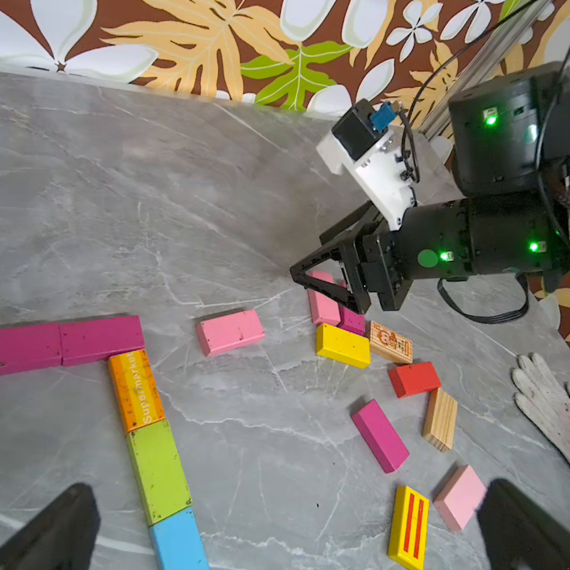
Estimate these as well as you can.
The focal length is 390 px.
Question: Before grasping the wood block at (412, 505), does the gripper need to go left? Answer yes or no.
Answer: No

Question: Is the target, the yellow block at (342, 347), left or right of where the fingers are? Answer in a sentence.
Answer: It's right for the yellow block at (342, 347).

Question: how far left-right is the pink block at (369, 420) relative to the hand
Reply in plain English.
Answer: 82 mm right to line up with the pink block at (369, 420).

Question: Sideways distance, fingertips to the magenta block at (96, 339)? Answer in a sentence.
Answer: My estimate is 150 mm left.

